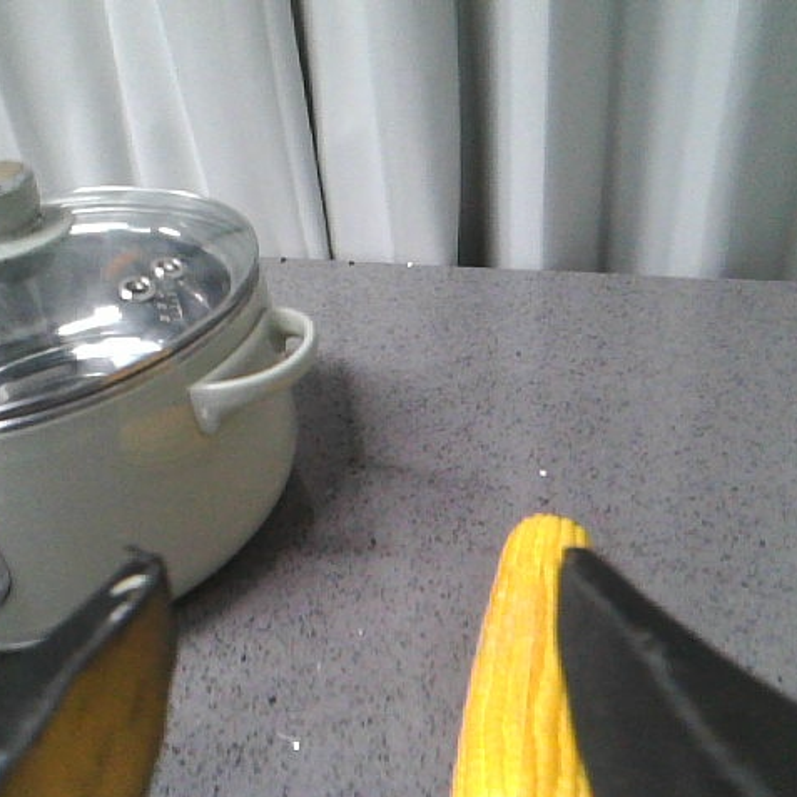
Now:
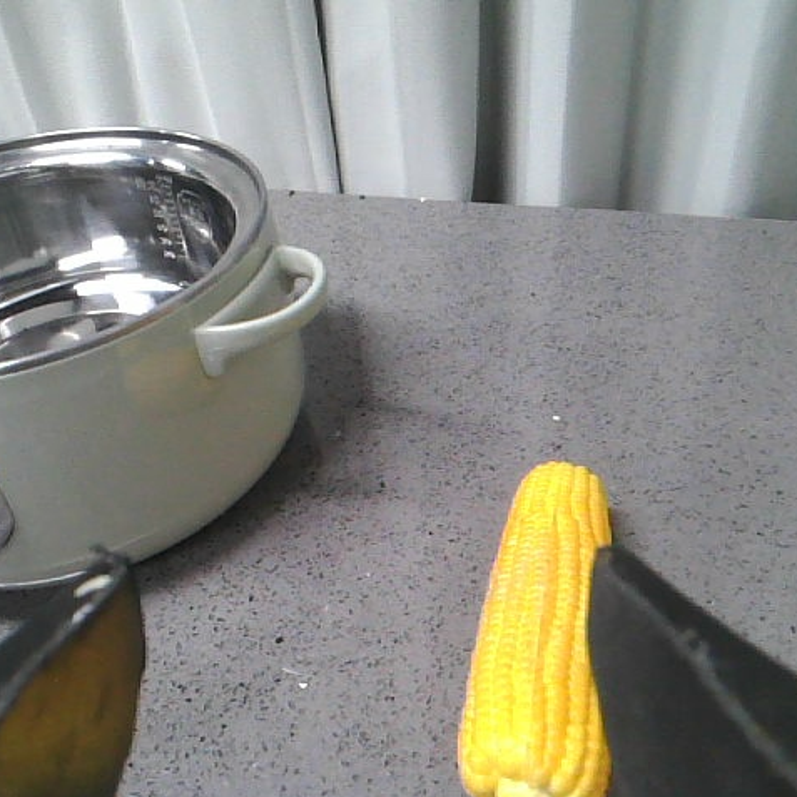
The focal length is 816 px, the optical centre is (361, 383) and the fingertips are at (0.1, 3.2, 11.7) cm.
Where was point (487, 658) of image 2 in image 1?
[477, 712]
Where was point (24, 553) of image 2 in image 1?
[20, 613]
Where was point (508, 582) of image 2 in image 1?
[498, 634]
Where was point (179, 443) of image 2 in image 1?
[174, 500]
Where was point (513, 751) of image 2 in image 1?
out of view
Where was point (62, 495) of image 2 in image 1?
[59, 553]
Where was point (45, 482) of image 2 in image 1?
[43, 540]
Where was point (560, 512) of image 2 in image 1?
[547, 563]
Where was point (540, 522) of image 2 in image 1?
[527, 573]
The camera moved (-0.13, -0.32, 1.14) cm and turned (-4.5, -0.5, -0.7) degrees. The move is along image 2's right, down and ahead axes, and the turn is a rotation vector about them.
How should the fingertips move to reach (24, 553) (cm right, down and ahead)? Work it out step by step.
Same point in image 1: (20, 613)
Lens distortion: small
Without the rotation = (20, 613) rotated by (4.5, 0.5, 0.7) degrees = (32, 540)
Disparity in y = 540 − 553 = -13 px
Pixels from centre = 540 − 383 = 157 px
Depth = (focal length × move down − pixels from centre × move ahead) / disparity = (816 × (-0.32) − 157 × 1.14) / (-13) = (-261.12 − 178.98) / (-13) = -440.1 / (-13) = 33.9 cm
Right of the camera ≈ -13.8 cm
Down from the camera ≈ 7.0 cm
From the fingertips = (right, down, depth) − fingertips = (-13.8, 7.0, 33.9) − (0.1, 3.2, 11.7) = (-13.9, 3.8, 22.2) cm
Between the fingers? no
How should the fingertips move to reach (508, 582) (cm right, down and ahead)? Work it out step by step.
Same point in image 1: (498, 634)
Lens distortion: small
Without the rotation = (498, 634) rotated by (4.5, 0.5, 0.7) degrees = (500, 567)
Disparity in y = 567 − 582 = -15 px
Pixels from centre = 567 − 383 = 184 px
Depth = (focal length × move down − pixels from centre × move ahead) / disparity = (816 × (-0.32) − 184 × 1.14) / (-15) = (-261.12 − 209.76) / (-15) = -470.88 / (-15) = 31.4 cm
Right of the camera = (x − centre x) × depth / focal length = (508 − 361) × 31.4 / 816 = 5.7 cm
Down from the camera = (y − centre y) × depth / focal length = (582 − 383) × 31.4 / 816 = 7.7 cm
From the fingertips = (right, down, depth) − fingertips = (5.7, 7.7, 31.4) − (0.1, 3.2, 11.7) = (5.6, 4.5, 19.7) cm
Between the fingers? no
